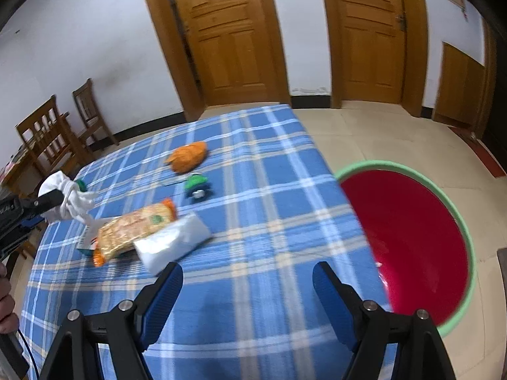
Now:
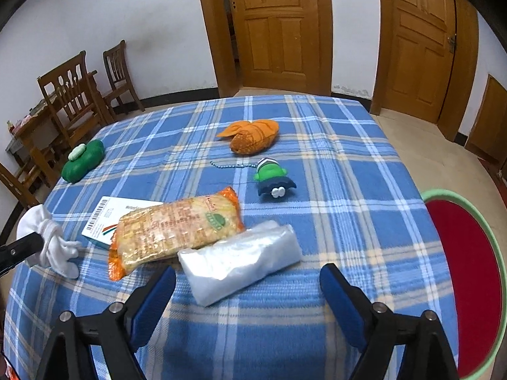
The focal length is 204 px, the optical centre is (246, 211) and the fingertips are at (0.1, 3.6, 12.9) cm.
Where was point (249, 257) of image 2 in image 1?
[171, 236]
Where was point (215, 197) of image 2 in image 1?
[156, 205]
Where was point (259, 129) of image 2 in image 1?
[189, 151]
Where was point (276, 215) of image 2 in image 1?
[199, 210]
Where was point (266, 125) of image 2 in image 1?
[195, 147]
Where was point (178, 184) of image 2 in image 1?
[139, 203]
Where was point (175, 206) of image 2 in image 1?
[131, 215]
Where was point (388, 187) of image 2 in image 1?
[295, 171]
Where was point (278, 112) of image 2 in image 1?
[213, 132]
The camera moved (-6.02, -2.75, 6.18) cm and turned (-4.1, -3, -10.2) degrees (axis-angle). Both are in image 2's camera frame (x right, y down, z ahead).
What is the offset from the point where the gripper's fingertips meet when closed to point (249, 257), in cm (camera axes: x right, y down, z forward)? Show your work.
Match in image 1: (171, 236)
Lens distortion: too large to triangulate
Depth ~ 10.9 cm
Right of the camera = (x - centre x) * depth / focal length = (249 - 246) * 10.9 / 204 = 0.2 cm
Down from the camera = (y - centre y) * depth / focal length = (257 - 211) * 10.9 / 204 = 2.5 cm
Offset = (right, down, depth) - fingertips = (0.2, 2.5, 10.9) - (0.1, 3.6, 12.9) = (0.1, -1.1, -2.0) cm
Is that point where the fingertips would close? maybe
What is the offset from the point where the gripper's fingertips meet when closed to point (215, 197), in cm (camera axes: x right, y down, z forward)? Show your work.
Match in image 1: (156, 205)
Lens distortion: too large to triangulate
Depth ~ 14.8 cm
Right of the camera = (x - centre x) * depth / focal length = (215 - 246) * 14.8 / 204 = -2.2 cm
Down from the camera = (y - centre y) * depth / focal length = (197 - 211) * 14.8 / 204 = -1.0 cm
Offset = (right, down, depth) - fingertips = (-2.2, -1.0, 14.8) - (0.1, 3.6, 12.9) = (-2.3, -4.6, 1.9) cm
Is that point where the fingertips would close? no
